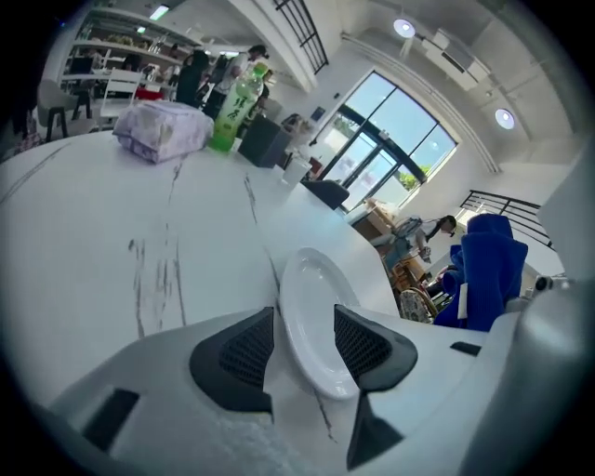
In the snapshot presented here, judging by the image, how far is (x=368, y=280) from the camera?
0.298 meters

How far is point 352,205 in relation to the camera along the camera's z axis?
170.56 inches

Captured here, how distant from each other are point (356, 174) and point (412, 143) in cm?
202.0

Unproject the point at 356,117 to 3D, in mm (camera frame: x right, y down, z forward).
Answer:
(1624, -3613, 3323)

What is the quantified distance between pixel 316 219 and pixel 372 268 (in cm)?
20.8

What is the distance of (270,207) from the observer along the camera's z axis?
0.243 meters

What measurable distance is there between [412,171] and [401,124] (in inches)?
58.78

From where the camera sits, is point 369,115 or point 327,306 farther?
point 369,115

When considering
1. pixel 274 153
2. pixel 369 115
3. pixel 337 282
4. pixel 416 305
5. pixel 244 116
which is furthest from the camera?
pixel 369 115

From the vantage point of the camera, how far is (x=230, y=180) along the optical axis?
22.1 centimetres

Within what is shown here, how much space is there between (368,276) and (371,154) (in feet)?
15.132

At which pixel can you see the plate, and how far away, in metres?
(316, 298), 0.162 metres

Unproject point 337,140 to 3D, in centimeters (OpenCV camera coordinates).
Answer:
(105.4, -295.7, 374.5)

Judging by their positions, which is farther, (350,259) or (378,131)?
(378,131)

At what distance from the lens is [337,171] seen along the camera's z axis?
4.092 metres

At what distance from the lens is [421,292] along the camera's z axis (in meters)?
0.955

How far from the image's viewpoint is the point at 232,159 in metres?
0.286

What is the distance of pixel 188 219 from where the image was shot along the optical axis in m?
0.125
